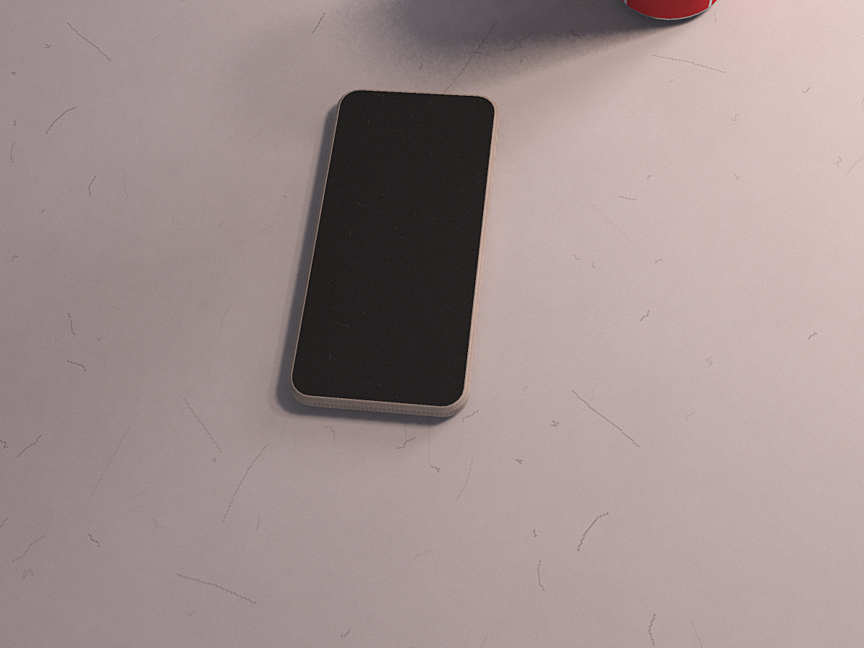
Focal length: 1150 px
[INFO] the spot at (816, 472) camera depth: 42.6cm.
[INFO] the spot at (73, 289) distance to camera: 48.2cm.
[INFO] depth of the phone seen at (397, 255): 46.8cm.
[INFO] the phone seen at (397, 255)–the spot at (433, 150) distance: 5.2cm.
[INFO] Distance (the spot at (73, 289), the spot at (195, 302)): 5.3cm.
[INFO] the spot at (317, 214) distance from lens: 48.0cm.
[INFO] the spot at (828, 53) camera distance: 50.4cm.
